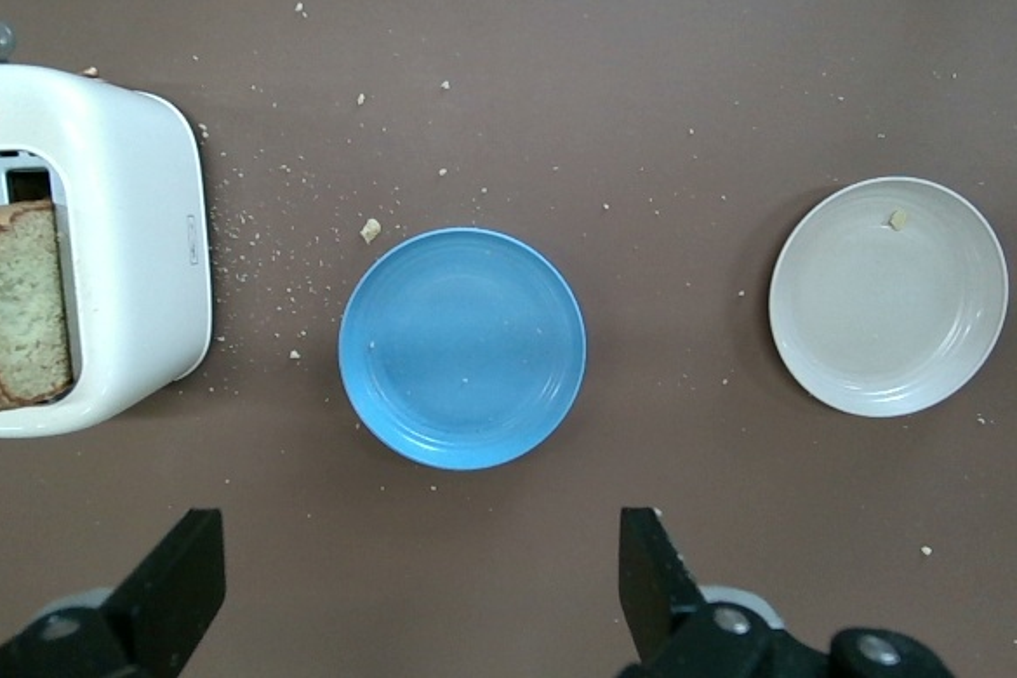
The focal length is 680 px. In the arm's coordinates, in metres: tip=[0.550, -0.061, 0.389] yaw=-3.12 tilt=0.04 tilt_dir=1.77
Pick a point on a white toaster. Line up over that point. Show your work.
White toaster: at (2, 134)
Going straight down, the gripper lands at: (450, 282)
Gap right in the image ≈ -0.250 m
Gap up in the image ≈ 0.115 m
Image right, in the arm's axes = (cos(yaw), sin(yaw)) = (cos(-3.12), sin(-3.12)) = (-1.000, -0.022)
Image up, in the arm's axes = (-sin(yaw), cos(yaw)) = (0.022, -1.000)
Move = gap right × image right + gap up × image up = -0.250 × (-1.000, -0.022) + 0.115 × (0.022, -1.000) = (0.253, -0.110) m
Goal = tip + move = (0.550, -0.061) + (0.253, -0.110) = (0.803, -0.171) m
Length of the move = √(0.253² + (-0.110)²) = 0.276 m
Lined up before the move (within 0.02 m)? 0.276 ≥ 0.02, so no
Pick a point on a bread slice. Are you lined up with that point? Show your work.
Bread slice: at (2, 317)
Going straight down, the gripper lands at: (450, 282)
Gap right in the image ≈ -0.226 m
Gap up in the image ≈ 0.019 m (as if seen from straight overhead; perspective puts the point's pixel below the landing spot)
Image right, in the arm's axes = (cos(yaw), sin(yaw)) = (cos(-3.12), sin(-3.12)) = (-1.000, -0.022)
Image up, in the arm's axes = (-sin(yaw), cos(yaw)) = (0.022, -1.000)
Move = gap right × image right + gap up × image up = -0.226 × (-1.000, -0.022) + 0.019 × (0.022, -1.000) = (0.226, -0.014) m
Goal = tip + move = (0.550, -0.061) + (0.226, -0.014) = (0.776, -0.075) m
Length of the move = √(0.226² + (-0.014)²) = 0.226 m
Lined up (within 0.02 m)? 0.226 ≥ 0.02, so no
